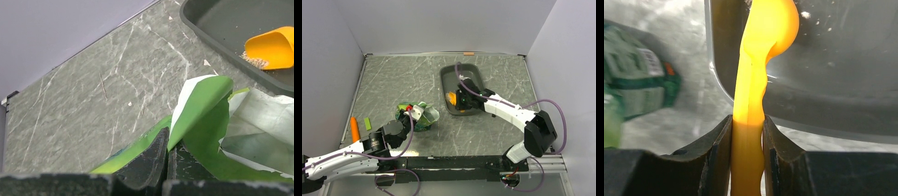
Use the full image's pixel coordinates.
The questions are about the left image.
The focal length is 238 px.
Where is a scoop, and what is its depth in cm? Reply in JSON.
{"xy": [279, 47], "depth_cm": 35.3}
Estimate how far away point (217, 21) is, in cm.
52.3
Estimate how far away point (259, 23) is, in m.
0.476
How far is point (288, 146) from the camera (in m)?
0.201
